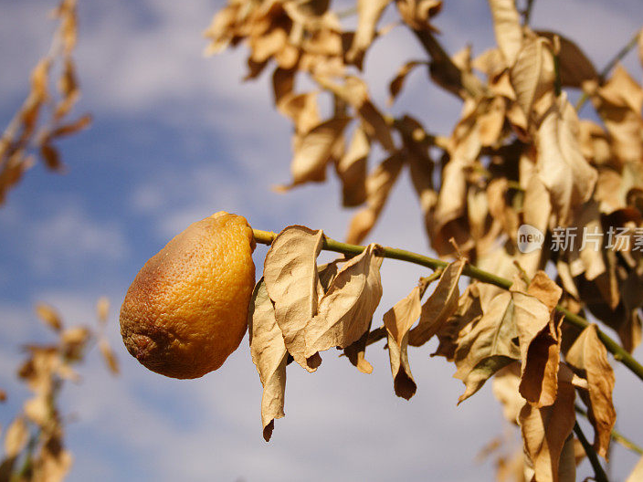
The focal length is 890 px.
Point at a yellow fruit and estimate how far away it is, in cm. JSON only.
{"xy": [192, 299], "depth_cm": 41.3}
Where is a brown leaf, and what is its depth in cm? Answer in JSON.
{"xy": [268, 356], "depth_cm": 42.7}
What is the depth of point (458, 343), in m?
0.484
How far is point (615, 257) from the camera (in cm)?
61.1
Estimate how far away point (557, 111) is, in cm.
58.8
